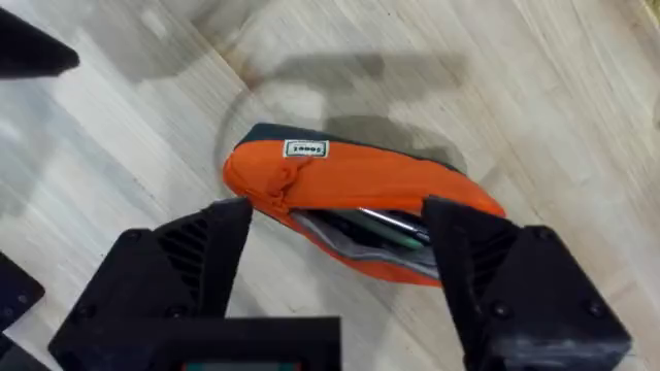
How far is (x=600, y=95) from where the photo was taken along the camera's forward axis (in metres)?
0.356

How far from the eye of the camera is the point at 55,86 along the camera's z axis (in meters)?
0.331

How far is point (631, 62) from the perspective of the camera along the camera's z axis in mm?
350

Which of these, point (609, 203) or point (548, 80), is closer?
point (548, 80)

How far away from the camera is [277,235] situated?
1.233ft

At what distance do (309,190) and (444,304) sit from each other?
226 millimetres

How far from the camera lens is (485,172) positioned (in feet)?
1.212

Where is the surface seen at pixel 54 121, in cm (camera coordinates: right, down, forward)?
(-25.2, -5.3, 33.8)

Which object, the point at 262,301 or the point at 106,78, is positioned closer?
the point at 106,78

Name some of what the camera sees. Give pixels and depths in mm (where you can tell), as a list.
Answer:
- bag (351, 210)
- green pen (410, 242): 307 mm

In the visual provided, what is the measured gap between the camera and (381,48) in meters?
0.336

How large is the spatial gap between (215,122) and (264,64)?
6.9 cm

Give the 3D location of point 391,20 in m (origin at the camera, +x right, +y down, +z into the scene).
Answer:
(0.050, -0.140, 0.330)

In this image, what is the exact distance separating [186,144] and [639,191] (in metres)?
0.451

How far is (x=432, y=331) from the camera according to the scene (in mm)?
412

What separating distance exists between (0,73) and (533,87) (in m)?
0.385

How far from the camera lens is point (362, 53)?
1.103 ft

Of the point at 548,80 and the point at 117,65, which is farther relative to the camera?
the point at 548,80
